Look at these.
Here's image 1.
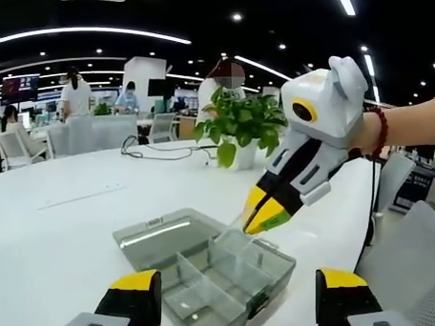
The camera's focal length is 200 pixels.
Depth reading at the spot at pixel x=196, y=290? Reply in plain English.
In camera coordinates, the spot at pixel x=196, y=290 has a depth of 21.8 centimeters.
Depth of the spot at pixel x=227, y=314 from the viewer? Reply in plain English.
In this image, the depth of the spot at pixel x=227, y=314 is roughly 18.5 centimeters.
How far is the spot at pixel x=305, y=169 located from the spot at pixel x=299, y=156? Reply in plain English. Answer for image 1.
The vector from the spot at pixel x=305, y=169 to the spot at pixel x=299, y=156 has a length of 2.5 centimeters.
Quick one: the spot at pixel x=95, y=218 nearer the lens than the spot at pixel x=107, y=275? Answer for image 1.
no
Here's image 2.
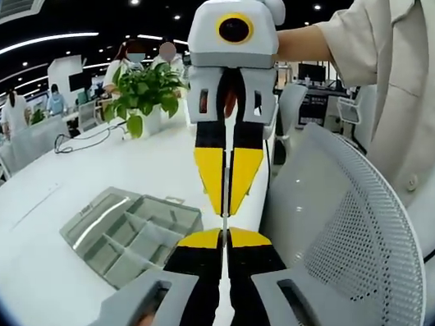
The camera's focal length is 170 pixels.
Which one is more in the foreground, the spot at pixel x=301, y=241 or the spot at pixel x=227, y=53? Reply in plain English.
For the spot at pixel x=301, y=241 versus the spot at pixel x=227, y=53, closer to the camera is the spot at pixel x=227, y=53.
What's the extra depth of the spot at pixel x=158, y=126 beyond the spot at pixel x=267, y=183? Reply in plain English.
The difference in camera distance, the spot at pixel x=158, y=126 minus the spot at pixel x=267, y=183, is 36.8 centimeters.
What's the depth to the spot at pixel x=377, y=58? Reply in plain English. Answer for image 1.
The spot at pixel x=377, y=58 has a depth from the camera of 306.4 centimeters.
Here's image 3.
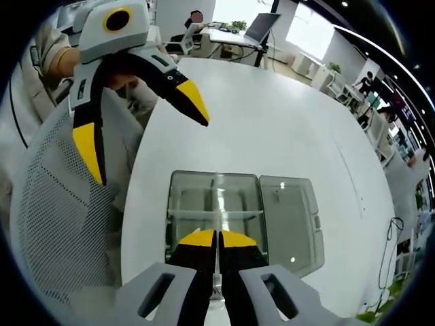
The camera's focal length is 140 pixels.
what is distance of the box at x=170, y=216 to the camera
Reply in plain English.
Relative to the camera, the box at x=170, y=216 sits at a depth of 15.2 centimeters.
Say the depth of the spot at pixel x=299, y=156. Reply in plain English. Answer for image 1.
Relative to the camera, the spot at pixel x=299, y=156 sits at a depth of 21.1 centimeters.
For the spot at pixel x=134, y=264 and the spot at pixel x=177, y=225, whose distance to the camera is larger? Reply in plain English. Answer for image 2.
From the camera's viewpoint, the farther of the spot at pixel x=134, y=264 and the spot at pixel x=177, y=225 is the spot at pixel x=177, y=225.
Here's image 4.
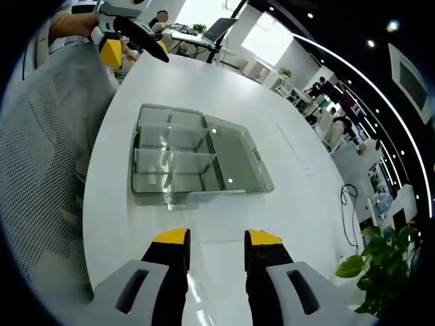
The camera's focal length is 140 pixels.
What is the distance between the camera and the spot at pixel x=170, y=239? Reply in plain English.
From the lens, the spot at pixel x=170, y=239 is about 8.4 centimeters away.
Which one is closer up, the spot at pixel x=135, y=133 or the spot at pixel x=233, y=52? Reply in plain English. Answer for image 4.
Weighing the spot at pixel x=135, y=133 against the spot at pixel x=233, y=52 for camera distance, the nearer is the spot at pixel x=135, y=133.
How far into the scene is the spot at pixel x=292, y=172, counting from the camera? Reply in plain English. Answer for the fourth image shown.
From where the picture was taken, the spot at pixel x=292, y=172 is about 38.4 centimeters away.
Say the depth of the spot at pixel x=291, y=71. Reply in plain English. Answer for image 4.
Seen from the camera, the spot at pixel x=291, y=71 lies at a depth of 410.6 centimeters.
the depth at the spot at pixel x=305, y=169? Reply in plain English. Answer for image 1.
The spot at pixel x=305, y=169 sits 19.0 centimeters from the camera.
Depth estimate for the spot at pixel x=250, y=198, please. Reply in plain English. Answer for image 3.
From where the picture was taken, the spot at pixel x=250, y=198 is about 20.7 centimeters away.
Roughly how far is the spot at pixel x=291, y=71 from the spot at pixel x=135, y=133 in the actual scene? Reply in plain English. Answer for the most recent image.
The distance from the spot at pixel x=291, y=71 to the spot at pixel x=135, y=133 is 609.7 centimeters.
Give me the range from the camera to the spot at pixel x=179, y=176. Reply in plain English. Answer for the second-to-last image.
In camera coordinates, the spot at pixel x=179, y=176 has a depth of 18.2 centimeters.
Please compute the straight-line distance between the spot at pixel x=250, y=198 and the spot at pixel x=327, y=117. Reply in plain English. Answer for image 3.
Measured point to point, the spot at pixel x=250, y=198 and the spot at pixel x=327, y=117 are 56.5 centimeters apart.
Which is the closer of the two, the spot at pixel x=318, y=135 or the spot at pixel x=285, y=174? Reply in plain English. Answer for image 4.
Of the spot at pixel x=285, y=174 and the spot at pixel x=318, y=135, the one nearer the lens is the spot at pixel x=285, y=174.
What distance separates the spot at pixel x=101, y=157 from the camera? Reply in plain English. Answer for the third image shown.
The spot at pixel x=101, y=157 appears at a camera distance of 8.9 centimeters.
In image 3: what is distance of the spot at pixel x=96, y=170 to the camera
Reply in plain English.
Seen from the camera, the spot at pixel x=96, y=170 lies at a depth of 8.2 centimeters.
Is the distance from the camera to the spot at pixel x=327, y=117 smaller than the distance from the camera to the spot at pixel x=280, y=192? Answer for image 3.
no
